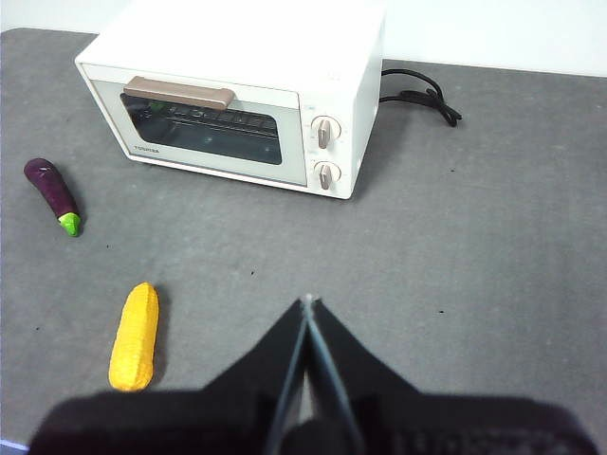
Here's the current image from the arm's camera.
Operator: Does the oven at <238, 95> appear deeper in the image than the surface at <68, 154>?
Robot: No.
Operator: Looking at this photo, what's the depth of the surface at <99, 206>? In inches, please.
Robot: 25.8in.
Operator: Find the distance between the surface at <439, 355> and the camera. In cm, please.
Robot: 50.1cm.
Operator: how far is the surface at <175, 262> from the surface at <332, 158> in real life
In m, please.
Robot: 0.257m.
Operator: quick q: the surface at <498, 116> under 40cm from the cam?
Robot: No.
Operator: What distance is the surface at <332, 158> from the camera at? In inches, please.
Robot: 21.7in.
